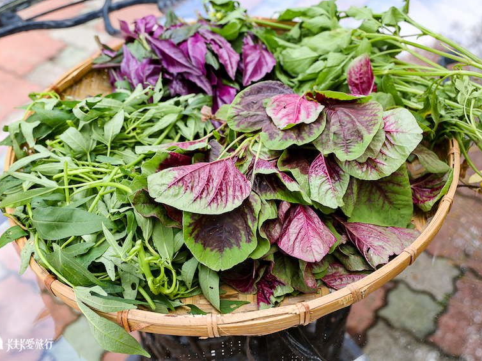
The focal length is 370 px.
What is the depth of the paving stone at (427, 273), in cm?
65.4
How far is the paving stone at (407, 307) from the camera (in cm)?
61.4
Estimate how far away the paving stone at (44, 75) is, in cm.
110.4
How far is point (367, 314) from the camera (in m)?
0.62
